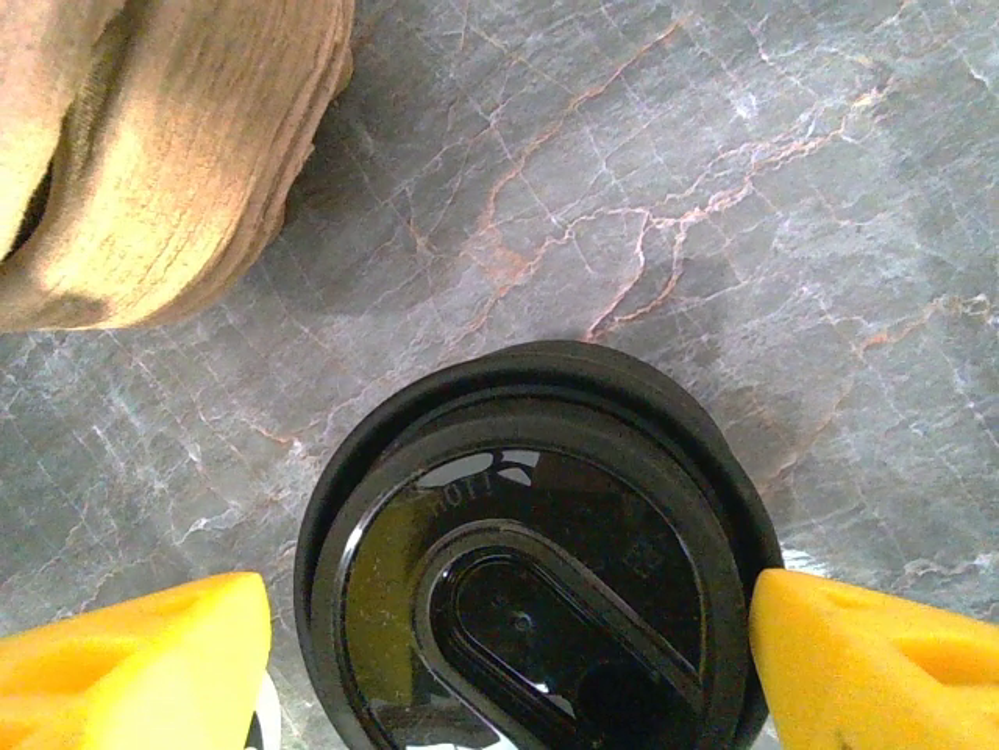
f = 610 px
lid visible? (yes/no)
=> Yes
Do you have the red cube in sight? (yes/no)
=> No
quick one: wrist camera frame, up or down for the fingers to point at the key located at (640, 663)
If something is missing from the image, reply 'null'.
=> null
